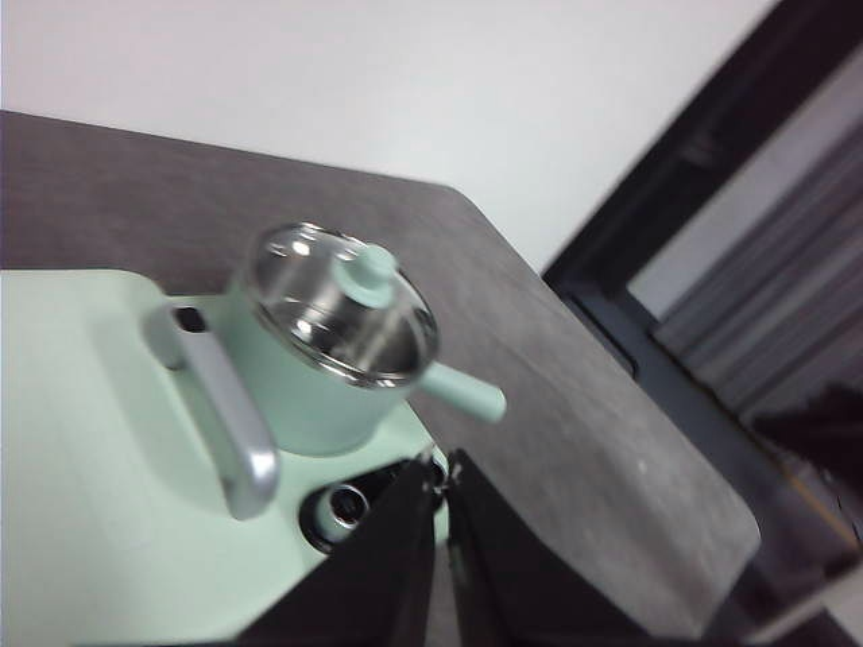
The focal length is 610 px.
Q: 0.2 m forward along the gripper axis — would that still leave it short of the lid? Write 1 for yes and 0 for no.
A: 1
Q: Sideways distance, fingertips to the lid?
A: left: 0.078 m
